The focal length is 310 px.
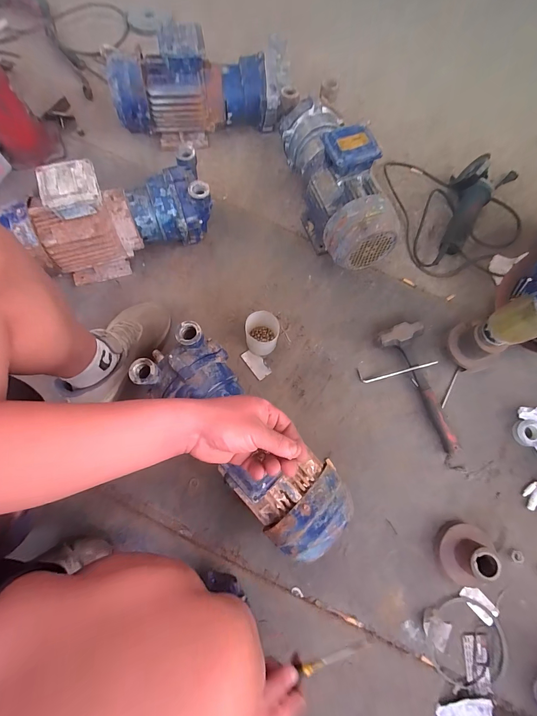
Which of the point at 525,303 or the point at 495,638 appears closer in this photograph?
the point at 525,303

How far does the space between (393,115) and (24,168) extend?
111.0cm

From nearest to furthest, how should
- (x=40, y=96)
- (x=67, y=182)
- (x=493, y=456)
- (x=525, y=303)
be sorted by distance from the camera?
(x=525, y=303)
(x=67, y=182)
(x=493, y=456)
(x=40, y=96)

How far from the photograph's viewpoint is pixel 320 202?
2.433 feet

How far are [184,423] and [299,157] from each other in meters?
0.799

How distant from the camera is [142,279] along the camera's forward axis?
80.9cm

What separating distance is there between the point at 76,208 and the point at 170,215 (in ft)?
0.611

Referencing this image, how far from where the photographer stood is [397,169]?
923mm

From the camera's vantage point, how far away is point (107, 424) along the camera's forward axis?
0.312m

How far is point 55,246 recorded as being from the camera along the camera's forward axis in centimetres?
68.0

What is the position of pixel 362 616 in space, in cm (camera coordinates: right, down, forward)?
(19.6, 53.4, 64.1)

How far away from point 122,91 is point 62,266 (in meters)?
0.468

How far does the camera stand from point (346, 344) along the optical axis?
78.5cm

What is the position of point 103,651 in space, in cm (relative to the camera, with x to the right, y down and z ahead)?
(-13.3, 23.7, 24.9)

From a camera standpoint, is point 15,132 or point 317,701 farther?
point 15,132

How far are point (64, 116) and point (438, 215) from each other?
1150 mm

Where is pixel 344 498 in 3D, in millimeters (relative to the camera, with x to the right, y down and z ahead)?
(134, 249, 550)

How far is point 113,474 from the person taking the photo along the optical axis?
1.072 ft

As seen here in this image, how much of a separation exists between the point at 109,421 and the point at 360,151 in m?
0.701

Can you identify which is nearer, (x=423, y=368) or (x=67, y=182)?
(x=67, y=182)

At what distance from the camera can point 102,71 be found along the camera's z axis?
969mm

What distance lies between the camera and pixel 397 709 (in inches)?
23.96

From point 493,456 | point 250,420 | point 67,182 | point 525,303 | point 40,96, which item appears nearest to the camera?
point 250,420
